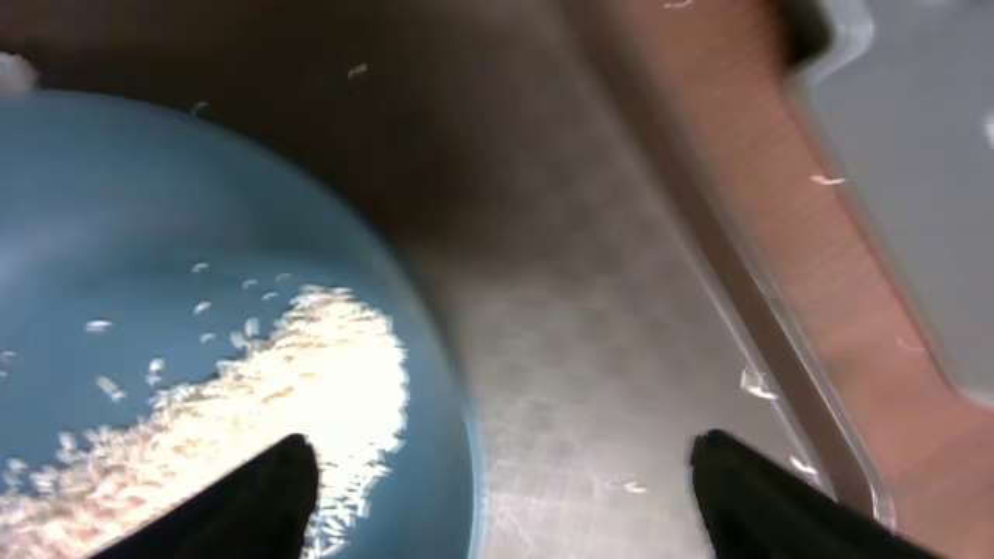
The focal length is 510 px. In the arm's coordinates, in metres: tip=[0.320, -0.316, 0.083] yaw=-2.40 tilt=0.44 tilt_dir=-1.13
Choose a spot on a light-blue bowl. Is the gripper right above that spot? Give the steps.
Light-blue bowl: at (143, 194)
Where the gripper would land: (463, 364)
Gap right in the picture ≈ -0.107 m
Gap up in the picture ≈ 0.059 m
Picture right, in the arm's axes = (cos(yaw), sin(yaw)) = (cos(-2.40), sin(-2.40)) = (-0.737, -0.675)
Picture up, in the arm's axes = (-sin(yaw), cos(yaw)) = (0.675, -0.737)
Move = gap right · picture right + gap up · picture up = -0.107 · (-0.737, -0.675) + 0.059 · (0.675, -0.737) = (0.119, 0.029) m
New position = tip + move = (0.320, -0.316) + (0.119, 0.029) = (0.439, -0.287) m
Distance to move = √(0.119² + 0.029²) = 0.122 m
Lined up (within 0.02 m)? 0.122 ≥ 0.02, so no
